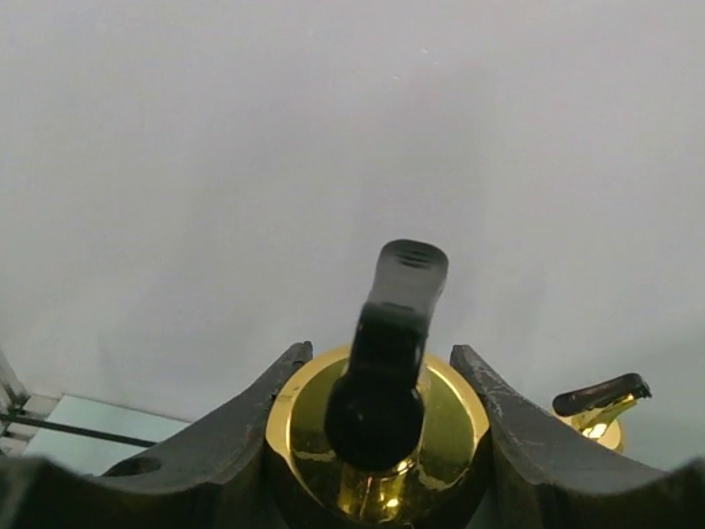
| depth of the surface at 324,136 (centimeters) | 40.3 |
| the surface at 237,132 camera depth (centimeters) | 41.6 |
| estimated 3D distance, the surface at 237,132 to the surface at 324,136 (centimeters) | 6.3 |
| the surface at 34,71 ↔ the surface at 156,66 distance (centimeters) | 9.5 |
| distance camera to the surface at 329,129 (centimeters) | 39.9 |
| depth at the surface at 290,105 (centimeters) | 39.4 |
